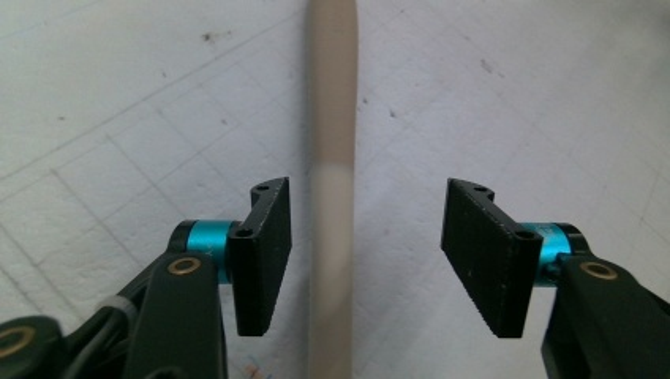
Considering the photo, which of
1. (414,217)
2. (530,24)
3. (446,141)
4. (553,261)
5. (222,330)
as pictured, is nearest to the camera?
(222,330)

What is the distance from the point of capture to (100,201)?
0.115 metres

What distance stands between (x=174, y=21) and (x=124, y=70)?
3.4 cm

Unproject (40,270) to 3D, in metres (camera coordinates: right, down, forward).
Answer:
(-0.090, 0.025, 0.103)

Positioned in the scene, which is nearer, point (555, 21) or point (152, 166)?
point (152, 166)

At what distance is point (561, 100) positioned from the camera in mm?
199

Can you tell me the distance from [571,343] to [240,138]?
12.0cm

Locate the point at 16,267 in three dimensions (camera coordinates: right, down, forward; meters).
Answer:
(-0.096, 0.024, 0.102)

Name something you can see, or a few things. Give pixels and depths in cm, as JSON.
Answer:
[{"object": "handle", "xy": [332, 119], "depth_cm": 13.2}]

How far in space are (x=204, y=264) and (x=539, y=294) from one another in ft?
0.430

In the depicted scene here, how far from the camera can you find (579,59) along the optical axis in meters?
0.220

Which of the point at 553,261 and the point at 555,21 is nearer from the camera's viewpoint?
the point at 553,261

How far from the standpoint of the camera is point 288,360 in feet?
0.364

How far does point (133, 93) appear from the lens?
13.3cm

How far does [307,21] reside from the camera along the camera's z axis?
17.1cm

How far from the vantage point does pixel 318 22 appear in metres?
0.153

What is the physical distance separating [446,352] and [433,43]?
155mm

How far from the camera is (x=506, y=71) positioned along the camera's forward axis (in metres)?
0.195
